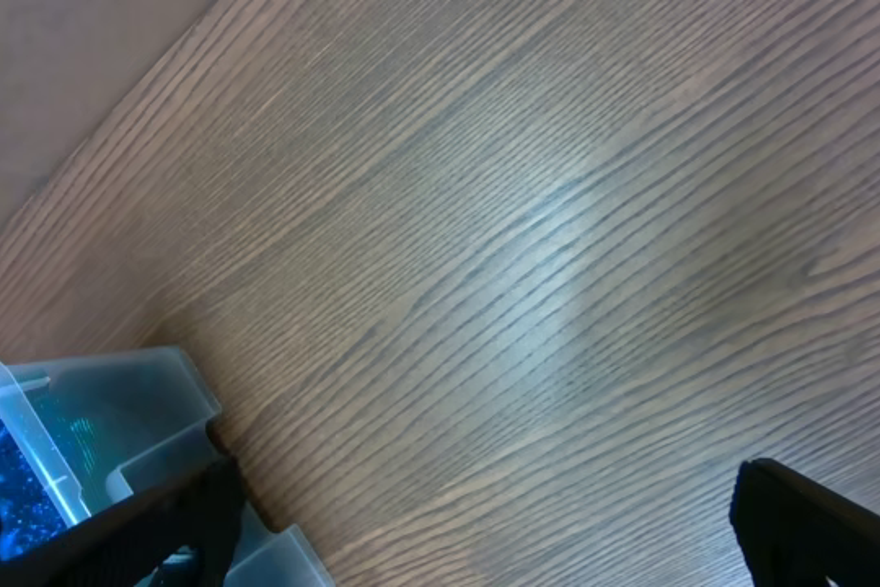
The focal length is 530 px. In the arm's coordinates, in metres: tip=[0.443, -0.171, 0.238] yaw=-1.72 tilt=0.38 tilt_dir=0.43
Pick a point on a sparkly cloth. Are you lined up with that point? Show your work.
Sparkly cloth: at (15, 498)
Spot straight below the gripper: (573, 304)
Offset right in the image ~ -0.306 m
Offset up in the image ~ -0.109 m
Image right, in the arm's axes = (cos(yaw), sin(yaw)) = (cos(-1.72), sin(-1.72)) = (-0.149, -0.989)
Image up, in the arm's axes = (-sin(yaw), cos(yaw)) = (0.989, -0.149)
Move = offset right * image right + offset up * image up = -0.306 * (-0.149, -0.989) + (-0.109) * (0.989, -0.149) = (-0.062, 0.319) m
Target = tip + move = (0.443, -0.171) + (-0.062, 0.319) = (0.381, 0.148) m
Length of the move = sqrt((-0.062)**2 + 0.319**2) = 0.325 m
Lined up (within 0.02 m)? 0.325 >= 0.02, so no
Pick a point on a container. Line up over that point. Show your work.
Container: at (106, 416)
Spot straight below the gripper: (573, 304)
Offset right in the image ~ -0.282 m
Offset up in the image ~ -0.071 m
Image right, in the arm's axes = (cos(yaw), sin(yaw)) = (cos(-1.72), sin(-1.72)) = (-0.149, -0.989)
Image up, in the arm's axes = (-sin(yaw), cos(yaw)) = (0.989, -0.149)
Move = offset right * image right + offset up * image up = -0.282 * (-0.149, -0.989) + (-0.071) * (0.989, -0.149) = (-0.028, 0.289) m
Target = tip + move = (0.443, -0.171) + (-0.028, 0.289) = (0.415, 0.118) m
Length of the move = sqrt((-0.028)**2 + 0.289**2) = 0.290 m
Lined up before the move (within 0.02 m)? 0.290 >= 0.02, so no
